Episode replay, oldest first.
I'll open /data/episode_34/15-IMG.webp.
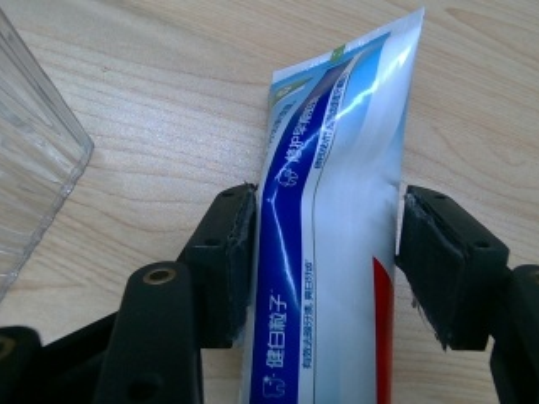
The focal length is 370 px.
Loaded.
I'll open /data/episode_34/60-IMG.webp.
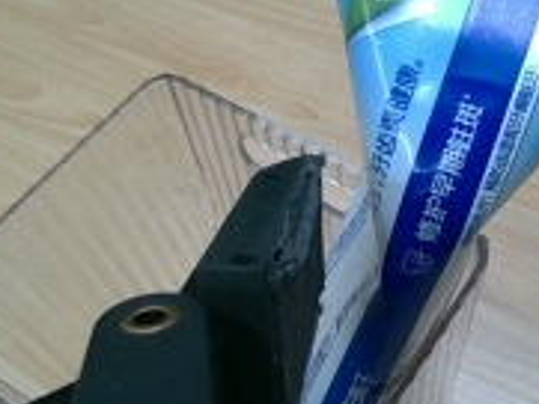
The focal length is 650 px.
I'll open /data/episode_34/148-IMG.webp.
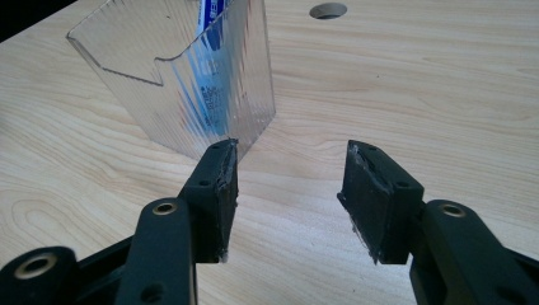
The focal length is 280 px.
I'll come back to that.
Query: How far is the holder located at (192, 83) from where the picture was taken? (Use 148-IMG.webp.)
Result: ~15.2 cm
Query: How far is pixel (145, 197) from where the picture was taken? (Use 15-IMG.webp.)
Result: ~12.4 cm
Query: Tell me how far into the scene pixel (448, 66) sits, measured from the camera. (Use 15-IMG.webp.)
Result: ~14.9 cm
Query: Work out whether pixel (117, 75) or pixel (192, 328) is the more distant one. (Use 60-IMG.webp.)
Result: pixel (117, 75)
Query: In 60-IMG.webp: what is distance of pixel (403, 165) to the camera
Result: ~8.5 cm
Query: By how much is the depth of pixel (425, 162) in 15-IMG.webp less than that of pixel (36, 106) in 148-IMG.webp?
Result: 20.3 cm
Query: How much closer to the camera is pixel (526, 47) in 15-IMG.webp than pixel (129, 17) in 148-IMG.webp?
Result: 5.7 cm
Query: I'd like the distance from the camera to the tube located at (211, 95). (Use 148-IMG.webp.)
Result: ~16.9 cm
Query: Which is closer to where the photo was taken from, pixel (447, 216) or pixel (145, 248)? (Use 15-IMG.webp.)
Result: pixel (447, 216)
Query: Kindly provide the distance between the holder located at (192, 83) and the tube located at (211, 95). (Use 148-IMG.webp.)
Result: ~1.9 cm
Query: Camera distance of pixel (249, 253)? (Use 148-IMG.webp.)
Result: ~17.7 cm
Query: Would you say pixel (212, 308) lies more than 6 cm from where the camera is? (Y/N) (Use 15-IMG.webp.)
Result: Y
